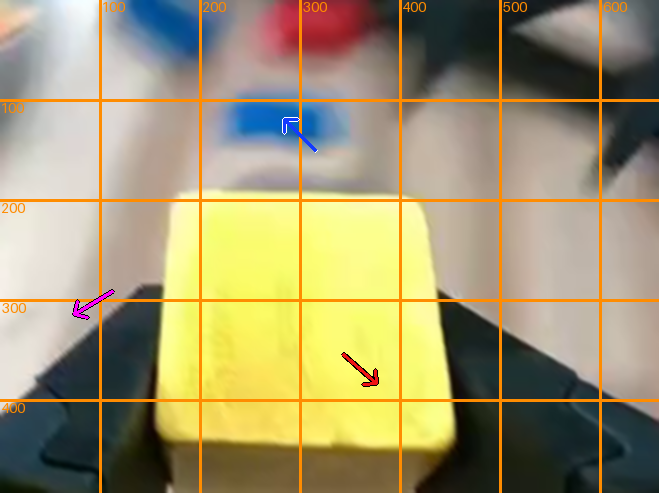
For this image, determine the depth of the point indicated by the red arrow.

It's roughly 81 mm from the lens.

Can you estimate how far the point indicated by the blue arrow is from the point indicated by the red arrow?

About 402 mm.

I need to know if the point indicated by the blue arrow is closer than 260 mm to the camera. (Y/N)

N

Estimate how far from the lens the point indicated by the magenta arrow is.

359 mm from the camera.

